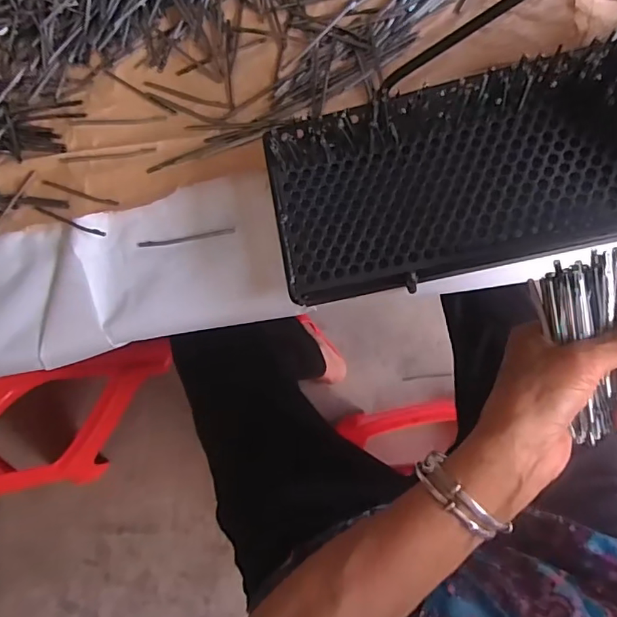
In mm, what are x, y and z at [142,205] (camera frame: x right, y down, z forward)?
(-168, -106, 515)

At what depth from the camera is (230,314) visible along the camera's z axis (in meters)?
0.505

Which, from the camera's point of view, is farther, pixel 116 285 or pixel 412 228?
pixel 116 285

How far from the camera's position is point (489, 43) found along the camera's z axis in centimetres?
45.6

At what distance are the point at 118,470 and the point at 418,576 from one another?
36.27 inches

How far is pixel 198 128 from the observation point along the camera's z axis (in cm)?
52.2

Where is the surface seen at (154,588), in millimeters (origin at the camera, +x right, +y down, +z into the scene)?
(-318, 577, 1113)

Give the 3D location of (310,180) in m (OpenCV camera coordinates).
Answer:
(0.002, -0.106, 0.409)

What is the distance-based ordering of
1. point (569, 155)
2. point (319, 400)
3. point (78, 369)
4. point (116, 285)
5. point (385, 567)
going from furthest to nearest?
point (319, 400), point (78, 369), point (116, 285), point (569, 155), point (385, 567)

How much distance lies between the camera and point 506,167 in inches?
14.94

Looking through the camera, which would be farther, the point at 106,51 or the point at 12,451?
the point at 12,451

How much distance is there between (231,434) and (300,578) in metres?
0.295

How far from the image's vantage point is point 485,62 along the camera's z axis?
0.455 m

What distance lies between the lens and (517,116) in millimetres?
376

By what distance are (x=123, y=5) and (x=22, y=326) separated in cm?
36.3

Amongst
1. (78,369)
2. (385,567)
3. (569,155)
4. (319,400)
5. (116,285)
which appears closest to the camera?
(385,567)

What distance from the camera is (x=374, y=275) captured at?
0.394 metres

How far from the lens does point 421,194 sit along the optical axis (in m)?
0.392

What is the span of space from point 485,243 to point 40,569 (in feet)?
3.894

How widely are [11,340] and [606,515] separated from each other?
0.598 m

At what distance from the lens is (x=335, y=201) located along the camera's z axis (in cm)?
40.7

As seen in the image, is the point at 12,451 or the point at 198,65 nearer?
the point at 198,65

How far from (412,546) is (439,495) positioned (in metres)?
0.034
